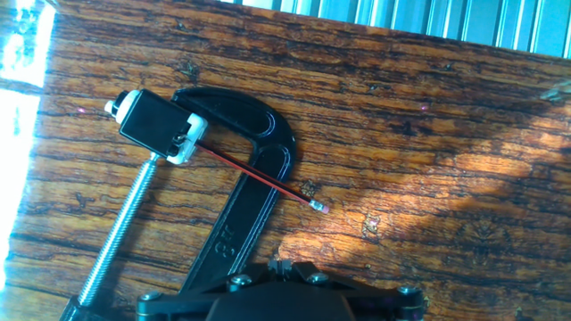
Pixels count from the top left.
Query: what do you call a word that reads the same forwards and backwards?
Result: a palindrome
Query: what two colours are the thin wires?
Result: red and black
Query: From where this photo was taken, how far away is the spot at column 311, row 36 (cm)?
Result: roughly 42.2 centimeters
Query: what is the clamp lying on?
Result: the clamp is lying on a brown wood-grain surface.
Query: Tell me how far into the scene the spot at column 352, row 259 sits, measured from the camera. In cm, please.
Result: roughly 42.8 centimeters
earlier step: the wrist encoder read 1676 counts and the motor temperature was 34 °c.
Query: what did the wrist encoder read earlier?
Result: the wrist encoder read 1676 counts.
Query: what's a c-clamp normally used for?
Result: holding things tightly together
